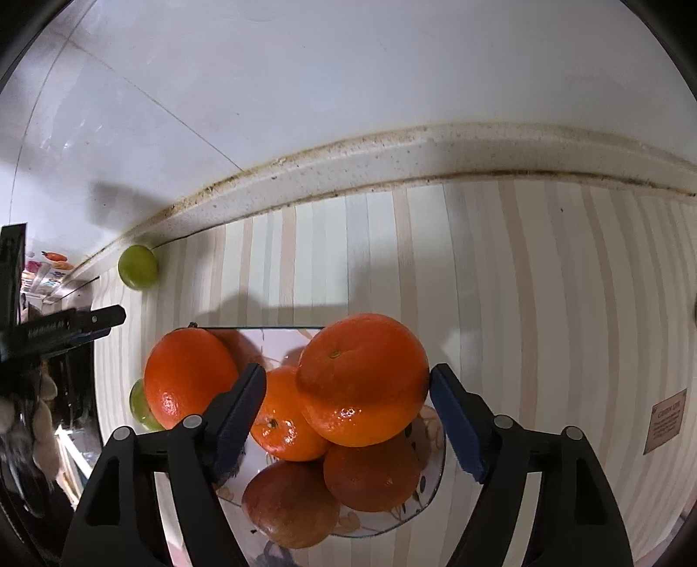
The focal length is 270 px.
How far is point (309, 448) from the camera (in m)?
0.136
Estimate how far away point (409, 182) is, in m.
0.195
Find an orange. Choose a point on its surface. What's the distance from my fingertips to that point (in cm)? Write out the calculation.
Where the fingertips would meet: at (347, 370), depth ≈ 12.9 cm
Orange: at (361, 380), depth ≈ 10.0 cm
Forward = object depth - fingertip depth = 10.0 - 12.9 = -2.9 cm
Right of the fingertips ≈ 0.5 cm
Down from the fingertips ≈ -0.4 cm
Distance = √(forward² + right² + down²) = √((-2.9)² + 0.5² + (-0.4)²) = 3.0 cm
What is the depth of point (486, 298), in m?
0.165
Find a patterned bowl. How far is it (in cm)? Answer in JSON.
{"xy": [274, 347], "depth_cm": 18.6}
